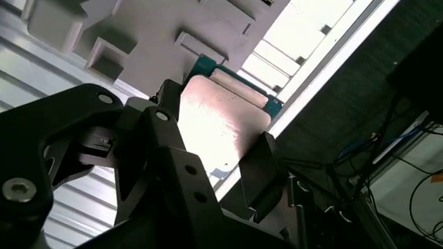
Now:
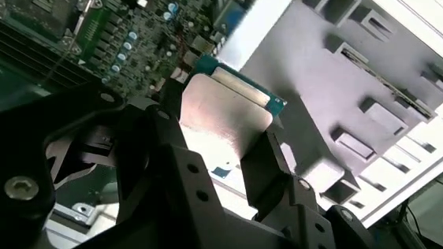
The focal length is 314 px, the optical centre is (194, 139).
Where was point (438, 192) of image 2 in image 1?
[400, 172]
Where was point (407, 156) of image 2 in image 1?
[273, 71]
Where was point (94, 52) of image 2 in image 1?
out of view
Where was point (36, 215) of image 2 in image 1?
on the gripper
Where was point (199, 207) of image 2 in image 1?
on the gripper
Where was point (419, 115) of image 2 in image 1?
[257, 3]
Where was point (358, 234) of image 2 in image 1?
on the gripper
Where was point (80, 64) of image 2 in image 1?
out of view
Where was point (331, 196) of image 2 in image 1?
hidden
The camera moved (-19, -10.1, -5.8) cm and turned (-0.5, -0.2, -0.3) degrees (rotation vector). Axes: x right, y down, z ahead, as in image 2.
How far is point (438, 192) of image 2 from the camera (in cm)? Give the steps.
In image 1: (400, 172)
Lens distortion: small
With the camera's turn undone = (400, 172) rotated by (0.5, 0.2, 0.3) degrees = (401, 170)
Shift in x = 401 - 438 = -37 px
Pixels from centre = 401 - 194 = 207 px
Depth = (focal length · move right - pixels from centre · move ahead) / shift = (314 · (-19) - 207 · (-5.8)) / (-37) = (-5966 - (-1200.6)) / (-37) = -4765.4 / (-37) = 128.8 cm
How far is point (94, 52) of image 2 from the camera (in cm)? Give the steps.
In image 1: out of view, so can't triangulate
Depth by eye ≈ 32.7 cm
